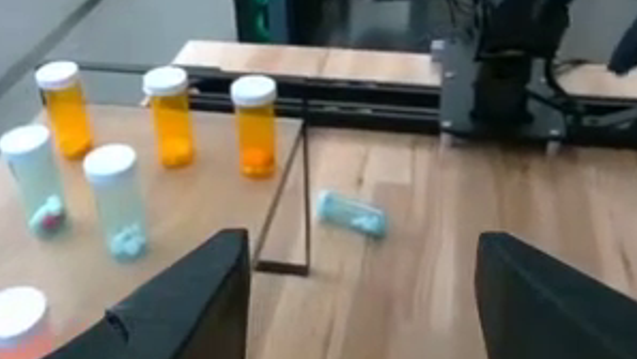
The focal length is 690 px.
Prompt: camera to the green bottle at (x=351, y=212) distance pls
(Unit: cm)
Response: 61.7 centimeters

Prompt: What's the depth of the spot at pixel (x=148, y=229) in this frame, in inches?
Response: 15.7 inches

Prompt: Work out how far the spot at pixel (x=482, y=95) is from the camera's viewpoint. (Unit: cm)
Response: 70.4 centimeters

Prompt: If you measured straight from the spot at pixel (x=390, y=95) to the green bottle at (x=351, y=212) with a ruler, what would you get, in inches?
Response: 8.0 inches

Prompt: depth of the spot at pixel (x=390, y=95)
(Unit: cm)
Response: 77.0 centimeters

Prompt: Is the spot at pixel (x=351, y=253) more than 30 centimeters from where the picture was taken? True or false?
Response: true

